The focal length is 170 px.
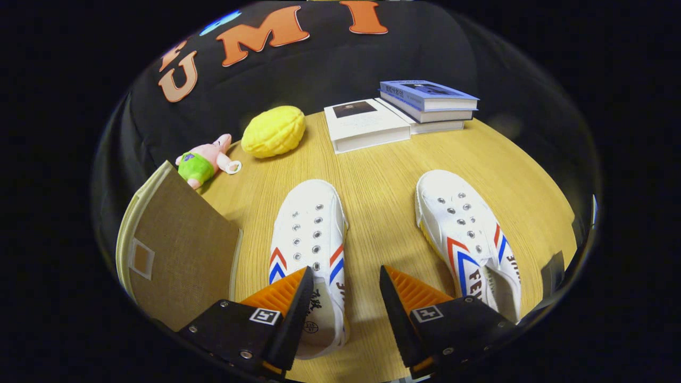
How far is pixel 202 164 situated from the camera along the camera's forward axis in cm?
33.5

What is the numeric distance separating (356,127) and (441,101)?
0.613 ft

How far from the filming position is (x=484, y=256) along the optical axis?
10.8cm

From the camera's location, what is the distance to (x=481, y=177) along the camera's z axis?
21.5 cm

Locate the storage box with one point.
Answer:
(181, 244)

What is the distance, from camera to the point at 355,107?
42.2 centimetres

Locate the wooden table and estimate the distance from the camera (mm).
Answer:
(383, 175), 264 mm

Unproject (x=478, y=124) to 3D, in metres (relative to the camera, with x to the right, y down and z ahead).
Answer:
(0.386, -0.247, 0.347)

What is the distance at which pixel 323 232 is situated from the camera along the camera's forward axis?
0.543 ft

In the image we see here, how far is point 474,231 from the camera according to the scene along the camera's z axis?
12.6 centimetres

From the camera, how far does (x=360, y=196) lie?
242mm

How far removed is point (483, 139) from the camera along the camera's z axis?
292 millimetres

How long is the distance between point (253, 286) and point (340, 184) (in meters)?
0.209

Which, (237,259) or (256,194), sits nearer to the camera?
(237,259)

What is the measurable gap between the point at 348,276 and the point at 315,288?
45mm

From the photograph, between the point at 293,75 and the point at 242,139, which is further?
the point at 293,75

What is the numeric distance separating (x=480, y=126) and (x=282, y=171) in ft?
1.760

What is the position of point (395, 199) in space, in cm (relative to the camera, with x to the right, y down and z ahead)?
(6.6, 0.2, 22.5)

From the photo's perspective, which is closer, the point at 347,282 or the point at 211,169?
the point at 347,282
